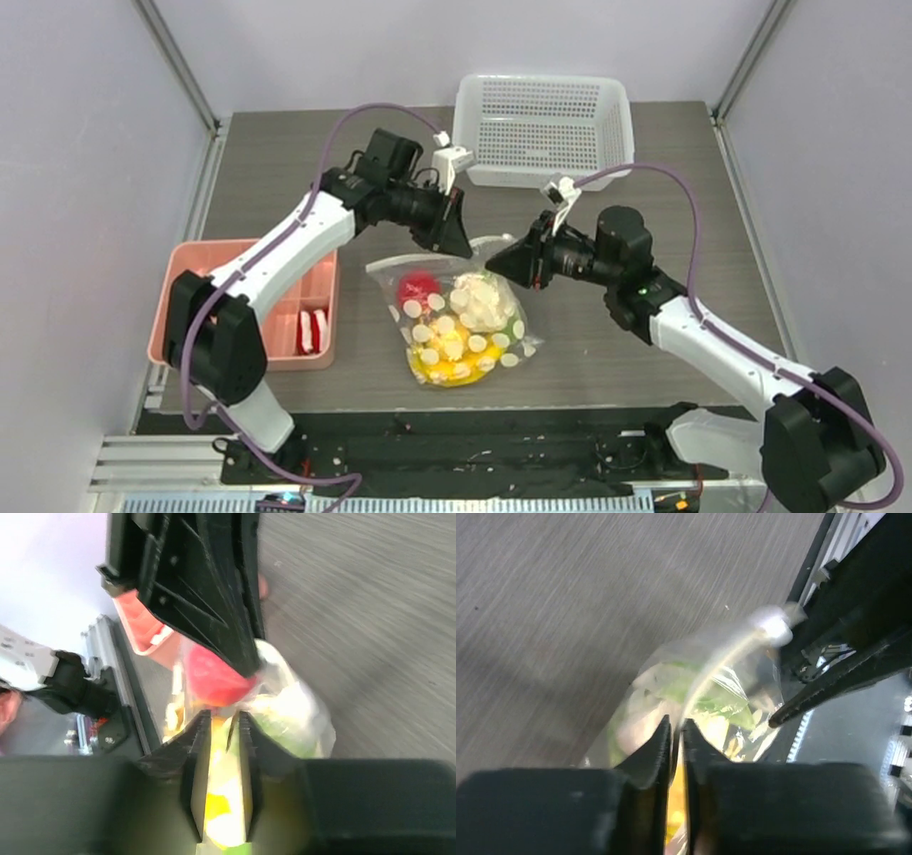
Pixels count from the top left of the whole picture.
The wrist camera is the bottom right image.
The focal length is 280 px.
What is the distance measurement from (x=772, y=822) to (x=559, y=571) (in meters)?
0.310

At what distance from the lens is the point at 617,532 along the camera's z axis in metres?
0.308

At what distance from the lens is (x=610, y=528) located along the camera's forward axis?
30.3cm

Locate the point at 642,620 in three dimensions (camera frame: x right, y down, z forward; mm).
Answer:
(-50, -77, 329)

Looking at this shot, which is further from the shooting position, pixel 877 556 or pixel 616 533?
pixel 616 533

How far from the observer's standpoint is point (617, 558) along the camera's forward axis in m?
0.309

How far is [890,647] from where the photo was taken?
124mm

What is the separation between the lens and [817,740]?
53.1cm

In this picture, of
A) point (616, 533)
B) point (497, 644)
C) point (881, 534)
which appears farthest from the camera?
point (616, 533)

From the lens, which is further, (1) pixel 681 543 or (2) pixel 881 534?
(1) pixel 681 543

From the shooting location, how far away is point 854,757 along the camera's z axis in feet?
2.008

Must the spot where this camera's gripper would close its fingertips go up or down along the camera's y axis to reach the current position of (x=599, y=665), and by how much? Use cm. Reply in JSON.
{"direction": "up", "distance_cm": 4.0}

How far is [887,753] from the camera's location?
705mm

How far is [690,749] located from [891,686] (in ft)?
2.597

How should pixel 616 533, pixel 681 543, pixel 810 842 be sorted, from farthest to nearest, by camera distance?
pixel 681 543 → pixel 616 533 → pixel 810 842

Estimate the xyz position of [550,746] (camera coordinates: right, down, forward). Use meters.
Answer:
(-0.135, 0.061, 0.280)

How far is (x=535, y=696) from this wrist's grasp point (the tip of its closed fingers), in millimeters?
187

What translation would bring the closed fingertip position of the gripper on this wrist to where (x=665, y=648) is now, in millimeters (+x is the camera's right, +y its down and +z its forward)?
(-20, -63, 190)

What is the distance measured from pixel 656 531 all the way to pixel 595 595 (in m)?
0.113

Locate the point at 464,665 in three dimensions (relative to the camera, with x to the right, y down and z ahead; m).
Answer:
(-0.191, -0.017, 0.240)

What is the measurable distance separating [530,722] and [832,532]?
0.611 m

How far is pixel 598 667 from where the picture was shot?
0.303 meters

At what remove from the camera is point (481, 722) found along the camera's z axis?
0.814ft

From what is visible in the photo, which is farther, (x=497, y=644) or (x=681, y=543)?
(x=681, y=543)

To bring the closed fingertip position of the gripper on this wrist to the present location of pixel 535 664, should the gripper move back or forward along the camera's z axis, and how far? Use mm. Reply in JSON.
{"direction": "forward", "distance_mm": 120}

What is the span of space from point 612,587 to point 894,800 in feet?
2.847

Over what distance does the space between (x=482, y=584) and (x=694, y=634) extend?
0.230 meters
